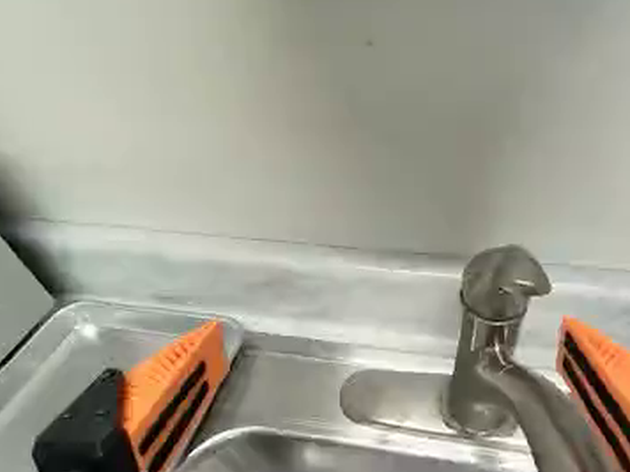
Q1. Is the gap between the camera and the lever @ (503,278) smaller than 60 centimetres? Write 1 for yes and 0 for no.
A1. 1

Q2. Please report the distance between the lens and the spot at pixel (354,248).
A2. 43.5 centimetres

Q3. Which sits further from the lens, the spot at pixel (425,395) or the spot at pixel (241,357)?
A3. the spot at pixel (241,357)

Q4. So how far away from us is the spot at pixel (268,27) in this picture?
A4. 31.5 centimetres

Q5. I'd like to know the distance between the spot at pixel (425,395) and the lever @ (503,278).
A5. 18.8 centimetres

Q6. Please tell me the depth of the spot at pixel (68,0) as seen from the camera.
A6. 35.3 centimetres

Q7. Determine the distance from the spot at pixel (241,357) to the spot at pixel (570,174).
A7. 37.4 centimetres

Q8. Please verify whether the lens is less than 12 centimetres from the spot at pixel (475,357). Write 1 for yes and 0 for no.
A8. 0

